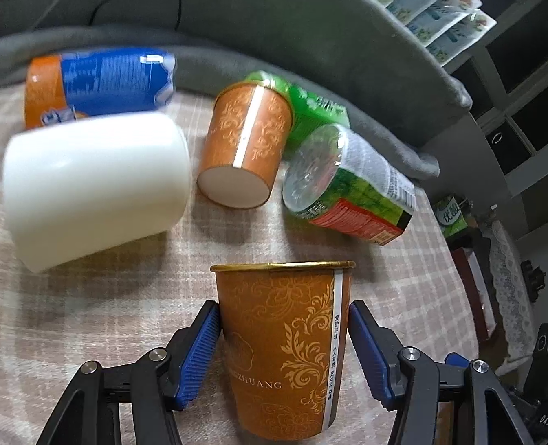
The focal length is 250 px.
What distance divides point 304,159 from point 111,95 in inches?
6.40

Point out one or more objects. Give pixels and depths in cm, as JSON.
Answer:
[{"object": "blue-orange can", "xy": [98, 83], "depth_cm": 12.2}, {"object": "white cup", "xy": [94, 185], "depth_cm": 8.5}, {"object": "green-red bottle", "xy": [351, 189], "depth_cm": 16.6}, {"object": "orange paper cup", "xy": [285, 348], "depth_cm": 8.4}, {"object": "green bottle", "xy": [313, 107], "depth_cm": 22.8}]

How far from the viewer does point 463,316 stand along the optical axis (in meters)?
0.296

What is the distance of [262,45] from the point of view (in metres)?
0.244

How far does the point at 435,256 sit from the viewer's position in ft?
1.091

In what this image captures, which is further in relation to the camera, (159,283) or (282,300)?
(159,283)

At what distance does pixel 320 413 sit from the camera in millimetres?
86

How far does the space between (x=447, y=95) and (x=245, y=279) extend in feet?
1.475

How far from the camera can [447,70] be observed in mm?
942

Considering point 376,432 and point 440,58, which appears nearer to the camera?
point 376,432

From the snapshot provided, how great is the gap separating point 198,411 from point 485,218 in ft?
4.079

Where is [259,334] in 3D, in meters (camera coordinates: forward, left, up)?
(0.087, 0.006, -0.042)

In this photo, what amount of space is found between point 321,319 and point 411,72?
1.229 feet

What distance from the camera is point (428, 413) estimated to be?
4.2cm

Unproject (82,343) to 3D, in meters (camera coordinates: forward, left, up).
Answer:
(0.095, 0.106, -0.062)

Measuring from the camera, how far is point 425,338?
227 mm

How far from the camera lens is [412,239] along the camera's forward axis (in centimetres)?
31.6

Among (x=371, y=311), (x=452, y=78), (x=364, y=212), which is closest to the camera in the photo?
(x=364, y=212)
